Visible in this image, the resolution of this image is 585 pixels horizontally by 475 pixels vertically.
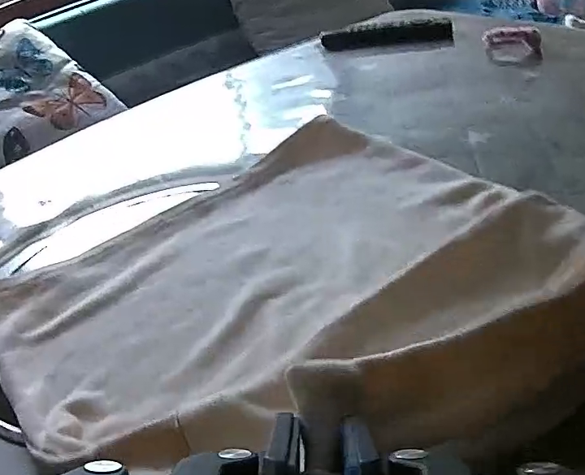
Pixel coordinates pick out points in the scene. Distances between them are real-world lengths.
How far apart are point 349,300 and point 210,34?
1913mm

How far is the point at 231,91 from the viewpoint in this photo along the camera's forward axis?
0.64 metres

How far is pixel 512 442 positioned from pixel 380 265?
0.451ft

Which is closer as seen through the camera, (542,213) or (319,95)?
(542,213)

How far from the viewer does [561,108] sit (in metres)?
0.45

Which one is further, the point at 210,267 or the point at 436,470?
the point at 210,267

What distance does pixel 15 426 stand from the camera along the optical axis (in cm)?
26.0

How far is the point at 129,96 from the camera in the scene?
188.8 centimetres

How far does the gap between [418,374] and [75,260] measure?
10.55 inches

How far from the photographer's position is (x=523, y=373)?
17.6cm

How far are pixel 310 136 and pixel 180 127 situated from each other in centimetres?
17.8

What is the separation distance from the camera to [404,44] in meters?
0.69

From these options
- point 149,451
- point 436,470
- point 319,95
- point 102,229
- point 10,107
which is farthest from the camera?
point 10,107

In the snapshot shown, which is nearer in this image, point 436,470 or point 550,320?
point 436,470

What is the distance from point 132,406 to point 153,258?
0.406ft

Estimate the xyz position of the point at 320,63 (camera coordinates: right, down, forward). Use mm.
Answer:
(30, -197, 664)

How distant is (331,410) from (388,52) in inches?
22.69

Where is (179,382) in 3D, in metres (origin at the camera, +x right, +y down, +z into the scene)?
(-0.050, 0.064, 0.259)

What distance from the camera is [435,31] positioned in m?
0.69

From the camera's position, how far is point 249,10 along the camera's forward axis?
199.5 centimetres

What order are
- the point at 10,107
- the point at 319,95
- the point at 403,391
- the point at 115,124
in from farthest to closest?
the point at 10,107
the point at 115,124
the point at 319,95
the point at 403,391

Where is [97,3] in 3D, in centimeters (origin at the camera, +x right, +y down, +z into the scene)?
(-64.8, -78.0, 182.6)

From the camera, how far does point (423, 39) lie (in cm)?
69.5
